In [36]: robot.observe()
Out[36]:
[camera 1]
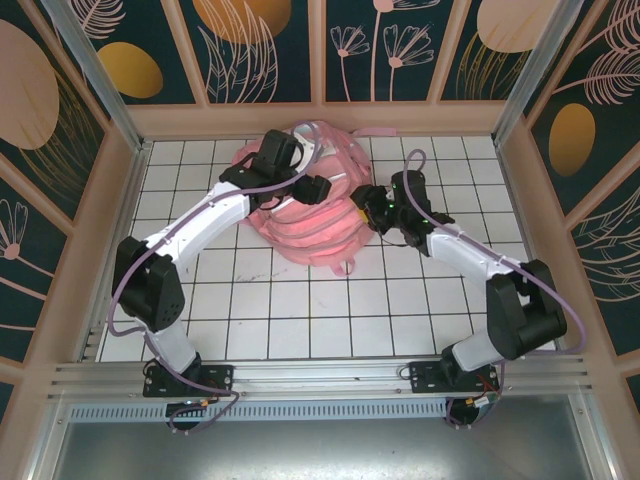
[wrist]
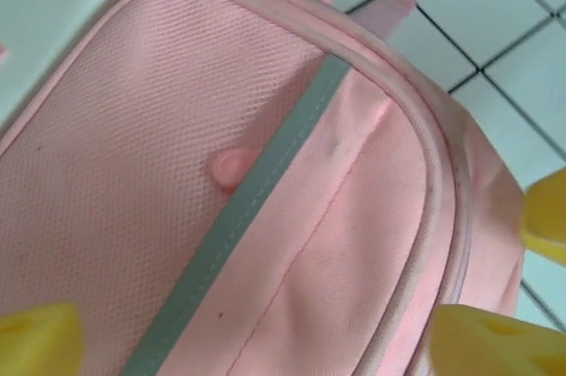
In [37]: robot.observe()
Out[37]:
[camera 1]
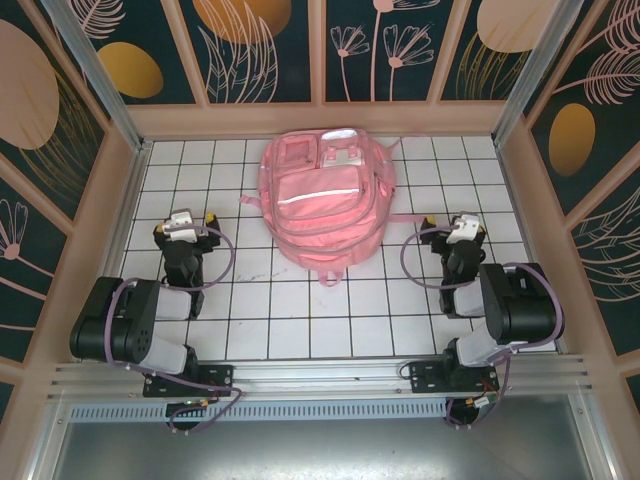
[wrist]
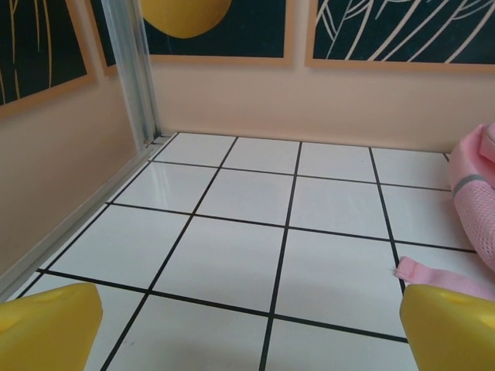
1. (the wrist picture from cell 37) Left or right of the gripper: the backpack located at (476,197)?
Aligning the TCP with the backpack located at (476,197) requires a shift to the right.
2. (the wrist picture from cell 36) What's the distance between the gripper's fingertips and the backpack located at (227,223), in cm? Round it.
The straight-line distance between the gripper tips and the backpack located at (227,223) is 6 centimeters.
